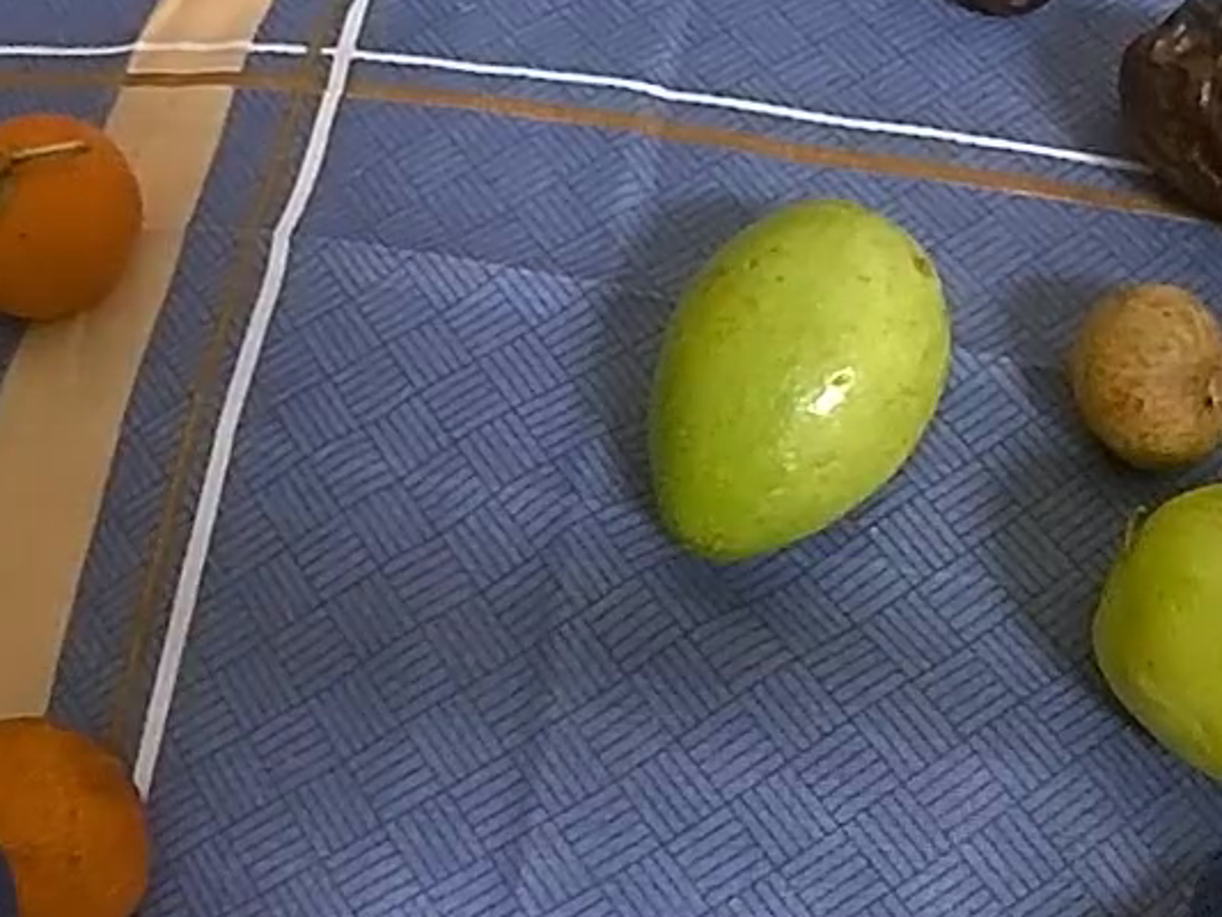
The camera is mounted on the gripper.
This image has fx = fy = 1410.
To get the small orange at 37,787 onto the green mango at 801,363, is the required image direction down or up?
up
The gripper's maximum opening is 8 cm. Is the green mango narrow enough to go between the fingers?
yep
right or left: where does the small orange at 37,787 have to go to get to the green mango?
right
